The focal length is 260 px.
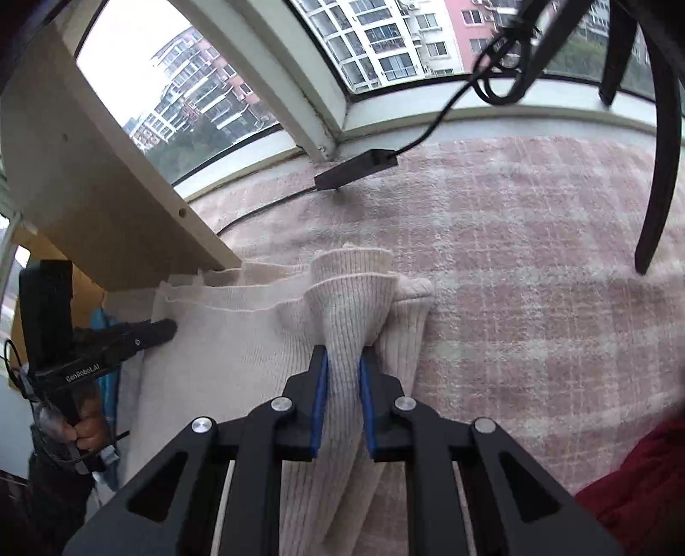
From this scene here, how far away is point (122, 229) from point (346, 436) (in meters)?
0.22

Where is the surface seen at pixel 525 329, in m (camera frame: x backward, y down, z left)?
(-0.099, 0.021, -0.085)

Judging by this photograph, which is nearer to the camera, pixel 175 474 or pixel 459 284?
pixel 175 474

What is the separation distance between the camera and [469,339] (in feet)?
0.36

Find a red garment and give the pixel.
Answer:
(634, 492)

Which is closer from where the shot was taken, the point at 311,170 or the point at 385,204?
the point at 385,204

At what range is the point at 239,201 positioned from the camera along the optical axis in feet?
0.78

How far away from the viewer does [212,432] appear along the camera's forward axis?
0.06 metres

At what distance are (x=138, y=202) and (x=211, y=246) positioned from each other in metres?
0.07

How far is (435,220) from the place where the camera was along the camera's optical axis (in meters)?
0.14

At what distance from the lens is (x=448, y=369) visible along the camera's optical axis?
0.11 m

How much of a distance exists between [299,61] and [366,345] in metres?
0.20

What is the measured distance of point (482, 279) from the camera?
0.12 meters

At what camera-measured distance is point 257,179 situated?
0.24m

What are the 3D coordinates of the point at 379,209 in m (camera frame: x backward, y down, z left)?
(-0.159, -0.047, -0.024)

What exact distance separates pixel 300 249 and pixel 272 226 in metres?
0.04

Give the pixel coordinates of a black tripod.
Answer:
(659,180)

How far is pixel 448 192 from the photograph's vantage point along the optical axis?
0.464 ft
